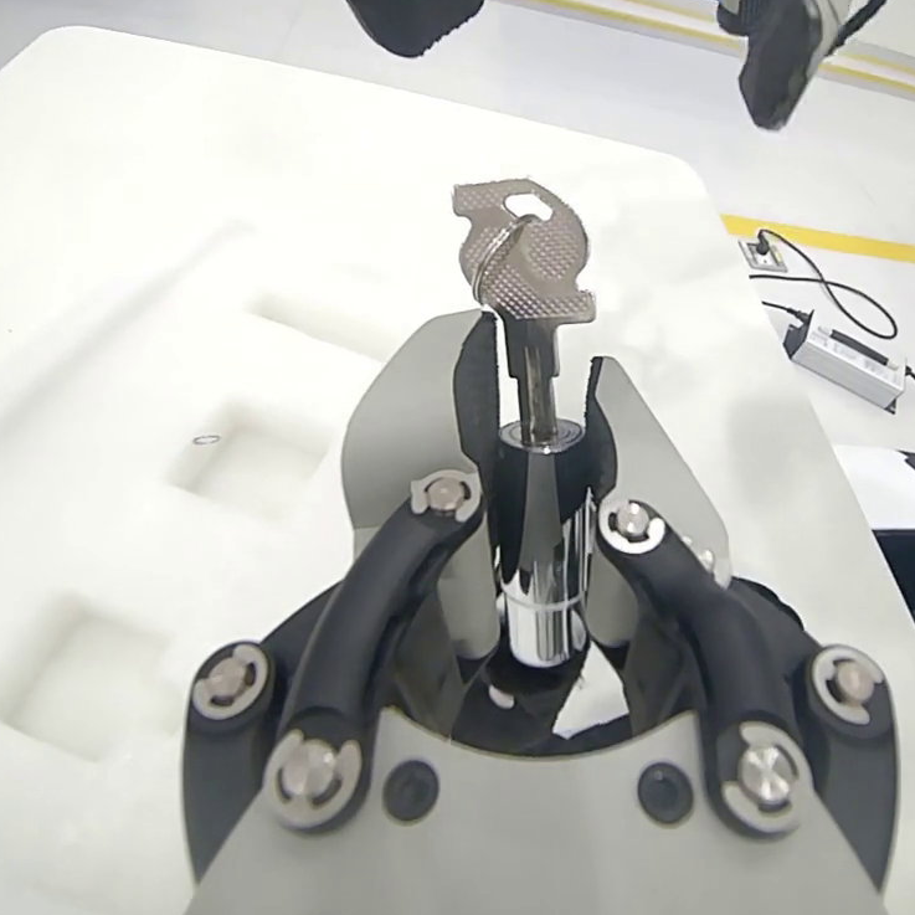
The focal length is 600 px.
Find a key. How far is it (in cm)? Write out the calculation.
Position in the image: (524, 252)
Opposite edges: (515, 178), (547, 443)
Span in pixels = √((547 − 515)² + (443 − 178)²) = 267 px
Actual span ≈ 5.1 cm
Distance from the camera = focal length × actual span ÷ span in pixels = 600 × 5.1 ÷ 267 = 11.5 cm
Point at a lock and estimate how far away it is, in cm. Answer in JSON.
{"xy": [535, 565], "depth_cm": 11.2}
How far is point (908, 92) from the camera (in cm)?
310.5
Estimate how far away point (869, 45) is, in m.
3.113
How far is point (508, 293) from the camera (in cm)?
11.1
